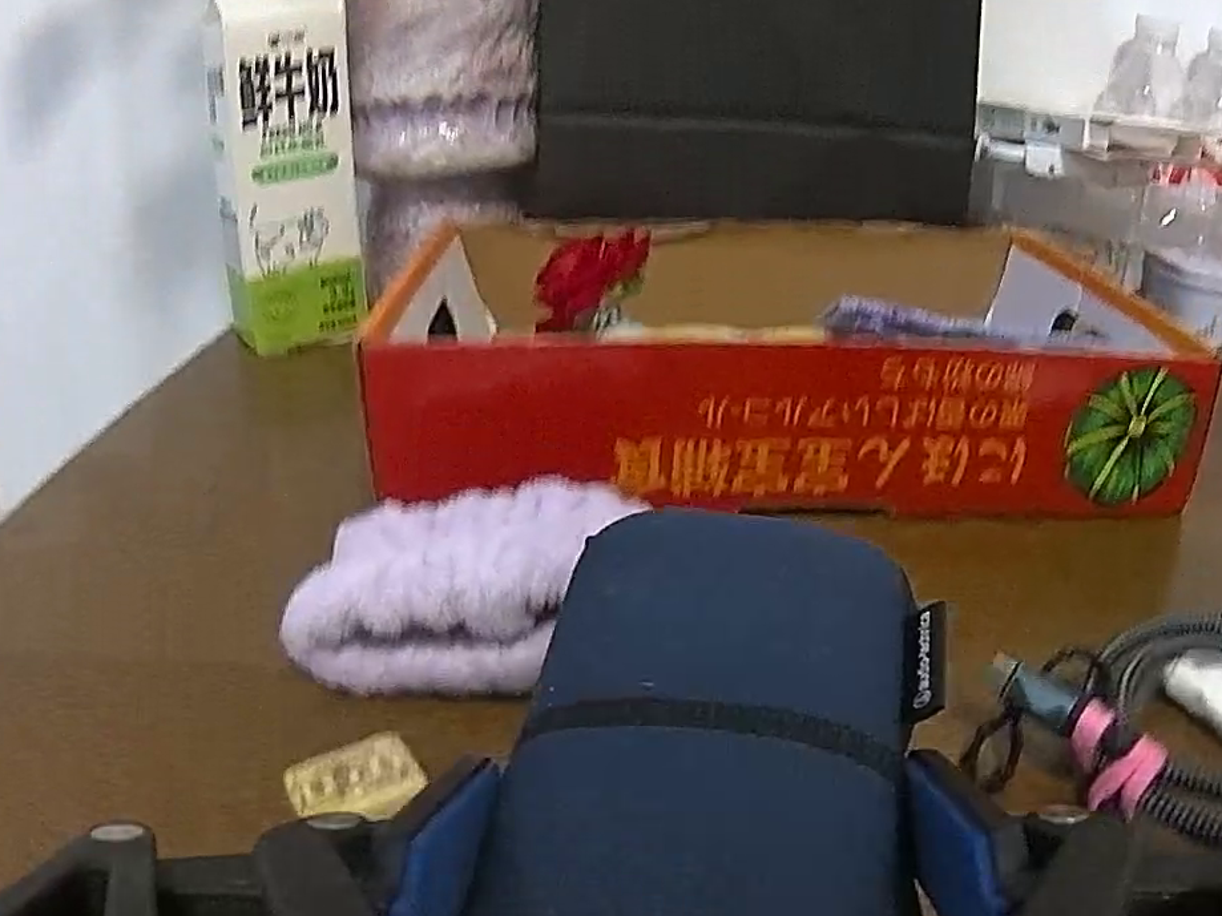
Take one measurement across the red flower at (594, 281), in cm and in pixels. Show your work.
Physical size ~ 4.4 cm
Edges: (536, 292), (641, 273)
Size in pixels = sqrt((641 - 536)**2 + (292 - 273)**2) = 107 px
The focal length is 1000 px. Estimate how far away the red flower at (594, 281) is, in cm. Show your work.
Depth = focal length * physical size / size in pixels = 1000 * 4.4 / 107 = 41.1 cm
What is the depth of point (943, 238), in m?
0.539
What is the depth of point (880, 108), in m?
0.529
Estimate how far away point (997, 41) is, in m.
0.612
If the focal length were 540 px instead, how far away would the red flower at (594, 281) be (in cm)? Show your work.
Depth = focal length * physical size / size in pixels = 540 * 4.4 / 107 = 22.2 cm
